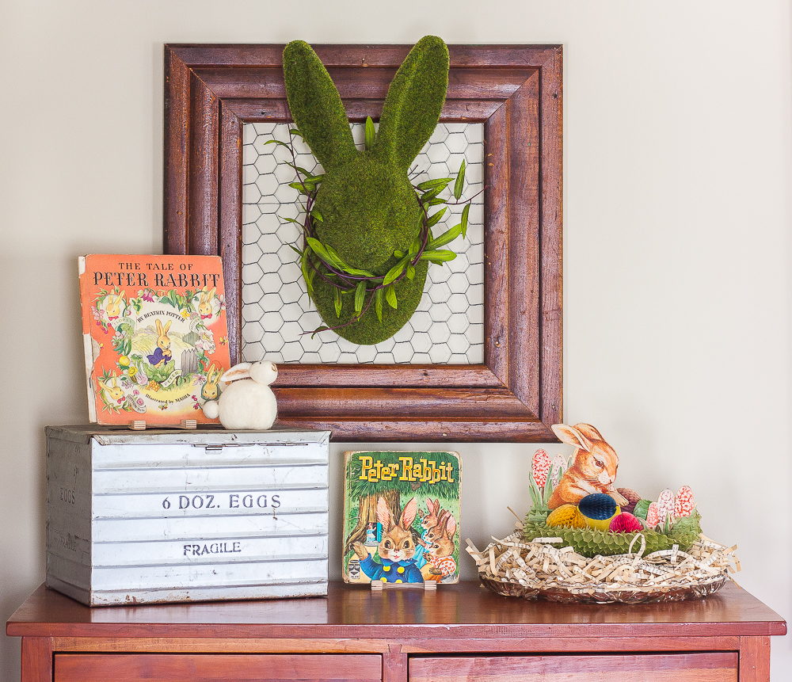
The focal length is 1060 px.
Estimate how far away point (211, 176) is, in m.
1.408
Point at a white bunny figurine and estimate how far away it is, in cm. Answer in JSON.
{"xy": [246, 398], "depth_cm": 129.4}
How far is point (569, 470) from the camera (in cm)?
131.8
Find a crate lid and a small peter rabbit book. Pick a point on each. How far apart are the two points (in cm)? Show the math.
Crate lid: at (185, 436), depth ≈ 123.5 cm
Small peter rabbit book: at (152, 336), depth ≈ 135.9 cm
Gap in the image plane ≈ 13.5 cm
Depth gap = 135.9 - 123.5 = 12.4 cm
Distance = √(gap in the image plane² + depth gap²) = √(13.5² + 12.4²) = 18.3 cm
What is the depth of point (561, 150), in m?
1.414
